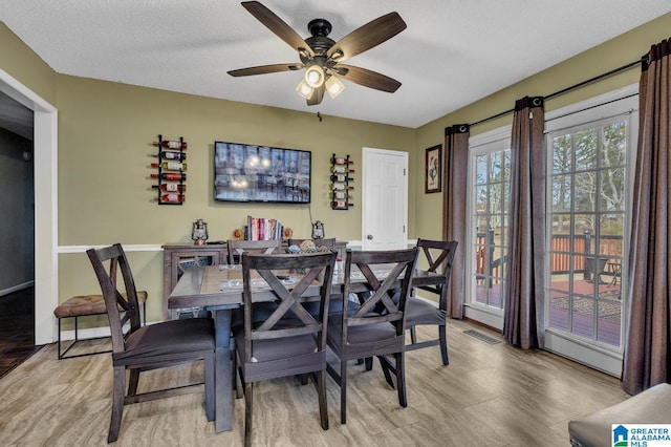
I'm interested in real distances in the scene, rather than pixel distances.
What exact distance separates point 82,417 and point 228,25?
2.85 metres

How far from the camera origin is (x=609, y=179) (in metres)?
2.60

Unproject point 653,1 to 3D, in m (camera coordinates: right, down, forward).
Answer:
(2.13, -1.49, 2.08)

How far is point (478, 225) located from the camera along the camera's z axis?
3.91 metres

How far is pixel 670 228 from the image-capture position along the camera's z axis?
80.7 inches

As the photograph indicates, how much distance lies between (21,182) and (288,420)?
6.53 metres

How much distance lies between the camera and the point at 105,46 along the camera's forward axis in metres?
2.66

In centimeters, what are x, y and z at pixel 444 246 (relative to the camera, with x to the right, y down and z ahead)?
(97, 20, 279)

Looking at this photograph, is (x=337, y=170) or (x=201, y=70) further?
(x=337, y=170)

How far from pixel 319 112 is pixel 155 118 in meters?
1.96

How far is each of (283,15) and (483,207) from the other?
302 centimetres

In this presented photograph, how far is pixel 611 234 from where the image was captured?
2.58 m

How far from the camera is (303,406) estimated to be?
6.73 ft

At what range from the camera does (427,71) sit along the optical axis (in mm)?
3092

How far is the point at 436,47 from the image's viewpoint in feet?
8.68

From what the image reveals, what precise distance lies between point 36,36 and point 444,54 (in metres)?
3.38

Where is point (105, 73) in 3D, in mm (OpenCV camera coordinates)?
(-2344, -1522, 3164)

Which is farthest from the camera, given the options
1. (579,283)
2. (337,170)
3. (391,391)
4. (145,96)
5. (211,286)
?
(337,170)

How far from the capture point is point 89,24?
7.74 feet

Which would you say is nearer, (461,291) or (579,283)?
(579,283)

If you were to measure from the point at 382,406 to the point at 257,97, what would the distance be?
3405mm

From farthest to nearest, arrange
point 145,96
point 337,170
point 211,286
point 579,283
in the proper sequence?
point 337,170, point 145,96, point 579,283, point 211,286

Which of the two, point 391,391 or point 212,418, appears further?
point 391,391
